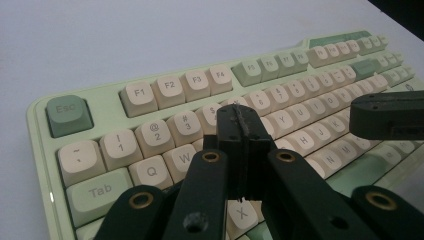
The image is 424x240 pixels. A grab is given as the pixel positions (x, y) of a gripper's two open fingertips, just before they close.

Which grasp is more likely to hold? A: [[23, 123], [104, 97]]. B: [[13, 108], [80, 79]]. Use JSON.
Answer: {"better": "A", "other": "slips"}

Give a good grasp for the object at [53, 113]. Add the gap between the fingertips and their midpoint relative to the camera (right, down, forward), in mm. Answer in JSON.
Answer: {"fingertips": [[24, 122], [109, 107]], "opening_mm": 39, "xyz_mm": [-74, -3, 114]}

